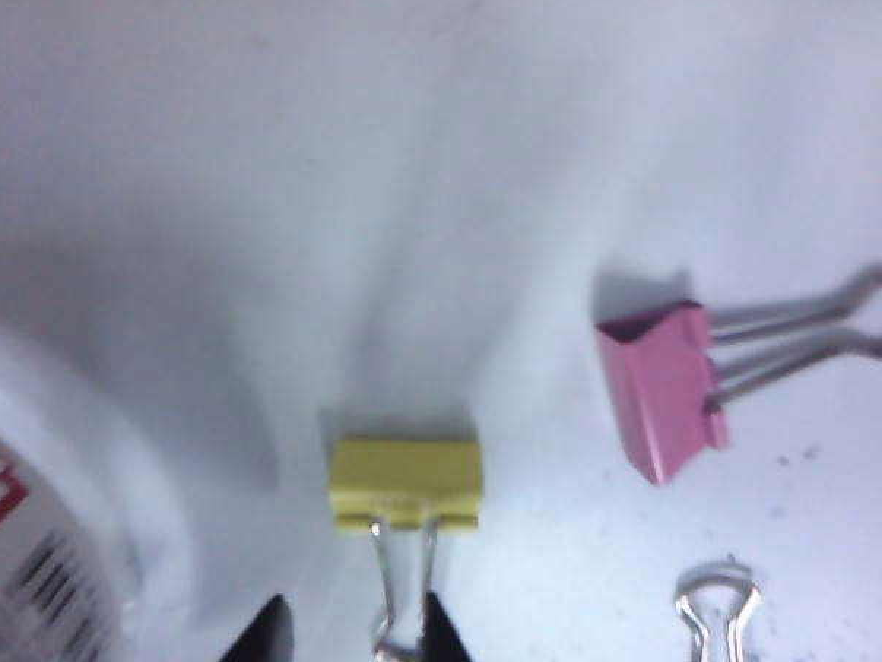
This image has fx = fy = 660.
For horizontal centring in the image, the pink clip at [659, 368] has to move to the left.
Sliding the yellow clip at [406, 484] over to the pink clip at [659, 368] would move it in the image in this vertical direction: up.
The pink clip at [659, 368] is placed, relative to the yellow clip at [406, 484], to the right in this shot.
